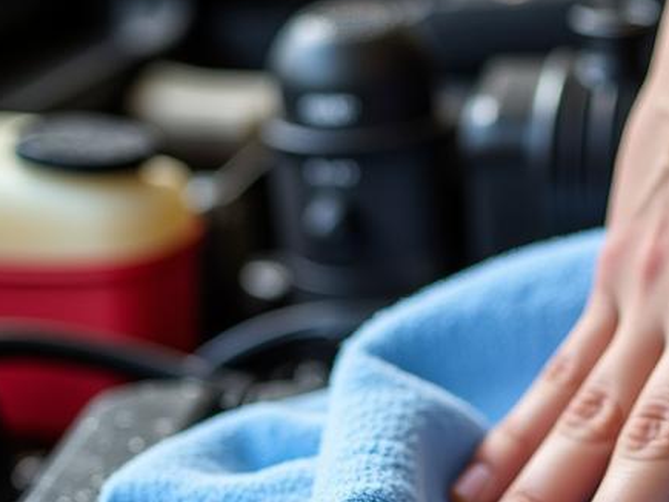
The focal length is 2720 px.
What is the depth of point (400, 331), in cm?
80.5
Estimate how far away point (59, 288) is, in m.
1.028
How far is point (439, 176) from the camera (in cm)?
106.7
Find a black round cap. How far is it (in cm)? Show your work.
Position in the image: (356, 63)
Edge pixels: (271, 68), (432, 59)
Apparent span = √((432 - 271)² + (68 - 59)²) = 161 px
Real span ≈ 6.2 cm
Depth = focal length · real span / apparent span = 2720 · 6.2 / 161 = 104.7 cm
